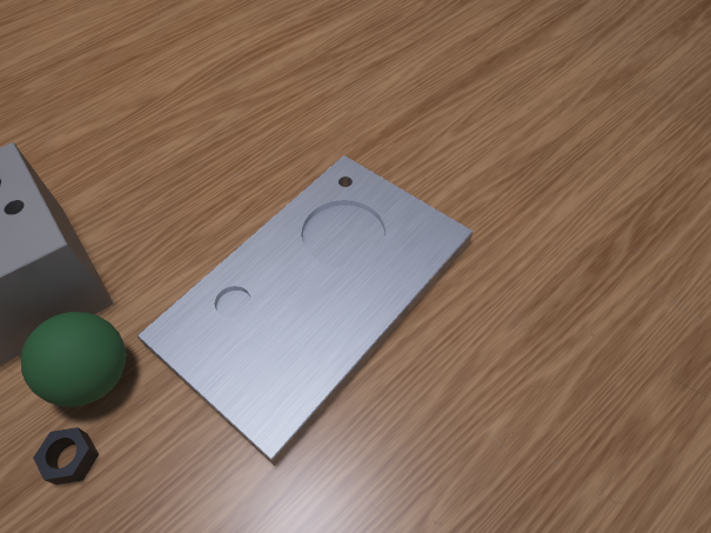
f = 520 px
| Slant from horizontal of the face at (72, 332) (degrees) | 22 |
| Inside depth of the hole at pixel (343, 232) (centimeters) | 0.4 |
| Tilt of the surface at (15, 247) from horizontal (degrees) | 0 |
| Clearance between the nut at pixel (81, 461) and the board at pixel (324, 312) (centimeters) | 4.2 |
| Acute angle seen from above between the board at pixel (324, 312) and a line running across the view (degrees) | 51 |
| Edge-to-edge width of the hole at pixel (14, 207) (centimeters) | 0.8 |
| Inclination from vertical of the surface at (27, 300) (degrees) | 0 |
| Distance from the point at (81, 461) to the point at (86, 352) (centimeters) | 4.4 |
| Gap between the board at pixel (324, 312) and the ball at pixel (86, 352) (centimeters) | 0.7 |
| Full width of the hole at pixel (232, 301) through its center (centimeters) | 1.7 |
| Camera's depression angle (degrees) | 56 |
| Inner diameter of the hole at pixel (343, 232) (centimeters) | 4.3 |
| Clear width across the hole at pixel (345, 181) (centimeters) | 0.8 |
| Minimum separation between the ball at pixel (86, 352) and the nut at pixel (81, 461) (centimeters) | 0.9 |
